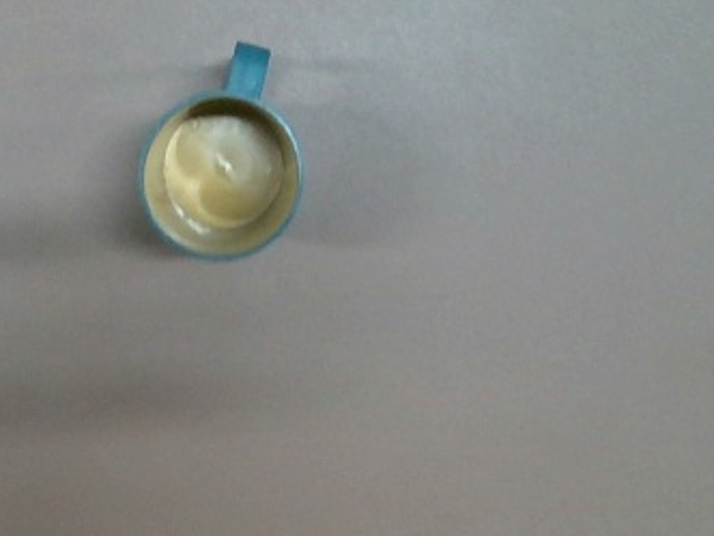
what is distance of the cup to the camera
Answer: 49.7 centimetres
Depth estimate for the spot at pixel x=179, y=425, please.
Answer: 53.1 centimetres
